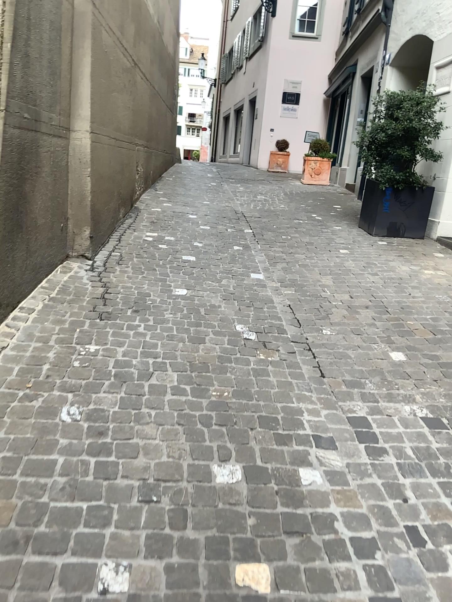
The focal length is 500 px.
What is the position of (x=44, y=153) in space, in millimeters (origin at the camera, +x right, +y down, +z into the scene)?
(-1152, -905, 3195)

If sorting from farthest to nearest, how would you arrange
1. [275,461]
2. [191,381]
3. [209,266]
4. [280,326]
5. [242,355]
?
[209,266] > [280,326] > [242,355] > [191,381] > [275,461]

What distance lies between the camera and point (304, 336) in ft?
10.4

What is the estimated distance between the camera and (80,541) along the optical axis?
1.53 metres

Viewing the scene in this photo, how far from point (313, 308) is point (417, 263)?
1726 millimetres

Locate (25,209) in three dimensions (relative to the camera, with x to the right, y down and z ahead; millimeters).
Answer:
(-1177, -503, 2957)

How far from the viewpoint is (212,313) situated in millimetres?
3328

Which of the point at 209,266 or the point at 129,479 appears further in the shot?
the point at 209,266

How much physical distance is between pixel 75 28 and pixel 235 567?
141 inches

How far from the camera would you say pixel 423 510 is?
1.84 metres

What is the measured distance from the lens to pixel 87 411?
2.13 metres

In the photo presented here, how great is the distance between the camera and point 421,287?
13.5ft

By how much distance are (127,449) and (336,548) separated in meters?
0.84

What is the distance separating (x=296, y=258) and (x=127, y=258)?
1.59m

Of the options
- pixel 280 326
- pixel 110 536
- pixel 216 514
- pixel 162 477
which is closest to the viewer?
pixel 110 536

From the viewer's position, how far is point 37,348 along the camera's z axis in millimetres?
2590

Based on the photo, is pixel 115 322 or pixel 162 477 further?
pixel 115 322

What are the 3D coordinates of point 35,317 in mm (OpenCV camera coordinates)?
(-1103, 134, 2908)

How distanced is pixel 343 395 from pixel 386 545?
0.92 m

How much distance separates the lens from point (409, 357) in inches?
116

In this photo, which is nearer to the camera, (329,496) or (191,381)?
(329,496)

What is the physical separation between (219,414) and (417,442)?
880 mm

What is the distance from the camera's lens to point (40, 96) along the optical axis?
3.05 metres
